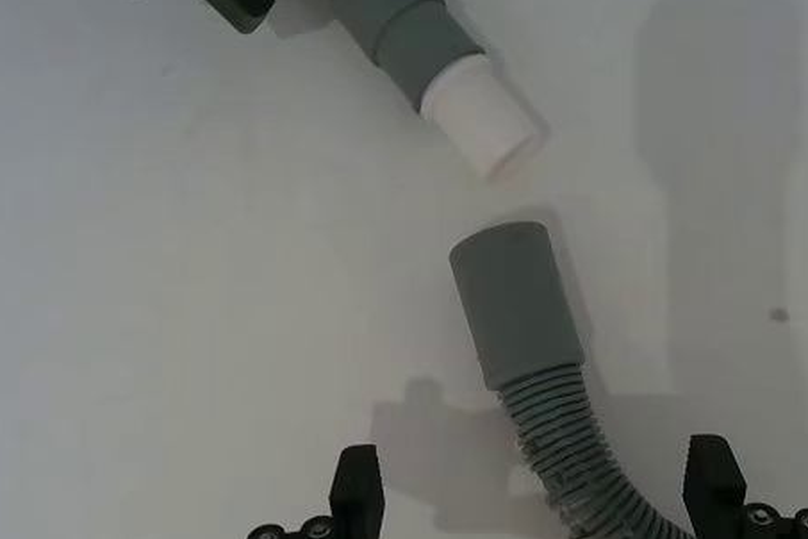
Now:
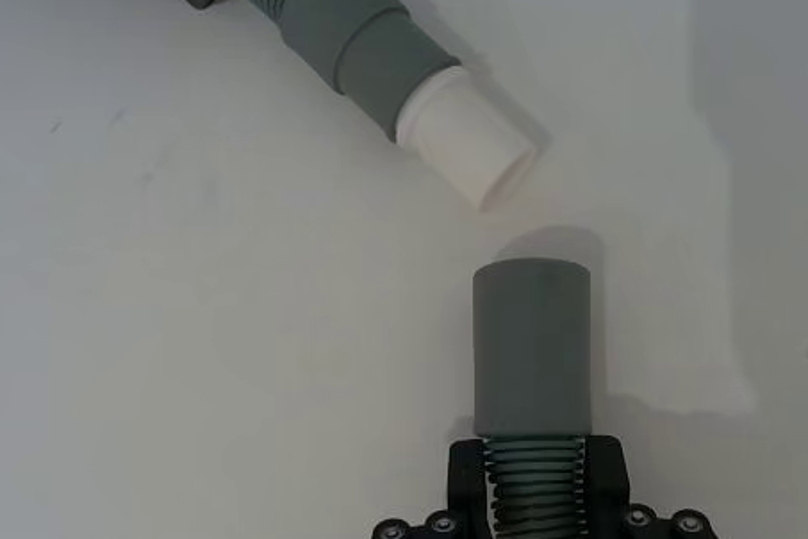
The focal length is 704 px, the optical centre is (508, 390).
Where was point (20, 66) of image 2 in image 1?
[70, 18]
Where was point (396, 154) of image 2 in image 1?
[418, 126]
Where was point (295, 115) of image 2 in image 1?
[333, 82]
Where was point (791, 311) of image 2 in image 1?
[755, 277]
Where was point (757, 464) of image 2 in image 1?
[723, 404]
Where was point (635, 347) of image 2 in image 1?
[625, 301]
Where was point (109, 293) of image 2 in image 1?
[145, 230]
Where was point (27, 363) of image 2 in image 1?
[57, 290]
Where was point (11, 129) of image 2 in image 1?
[56, 74]
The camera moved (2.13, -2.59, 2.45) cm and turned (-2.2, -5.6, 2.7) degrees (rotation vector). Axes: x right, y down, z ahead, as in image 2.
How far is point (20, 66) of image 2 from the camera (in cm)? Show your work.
In image 1: (70, 18)
Lens distortion: small
Without the rotation = (70, 18) rotated by (2.2, 5.6, -2.7) degrees = (136, 23)
Shift in x = 136 − 20 = 116 px
Pixels from centre = 136 − 508 = -372 px
Depth = (focal length × move right − pixels from centre × move ahead) / shift = (704 × 2.13 − (-372) × 2.45) / 116 = (1499.52 − (-911.4)) / 116 = 2410.92 / 116 = 20.8 cm
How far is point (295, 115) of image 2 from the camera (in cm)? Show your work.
In image 1: (333, 82)
Lens distortion: small
Without the rotation = (333, 82) rotated by (2.2, 5.6, -2.7) degrees = (387, 63)
Shift in x = 387 − 295 = 92 px
Pixels from centre = 387 − 508 = -121 px
Depth = (focal length × move right − pixels from centre × move ahead) / shift = (704 × 2.13 − (-121) × 2.45) / 92 = (1499.52 − (-296.45)) / 92 = 1795.97 / 92 = 19.5 cm
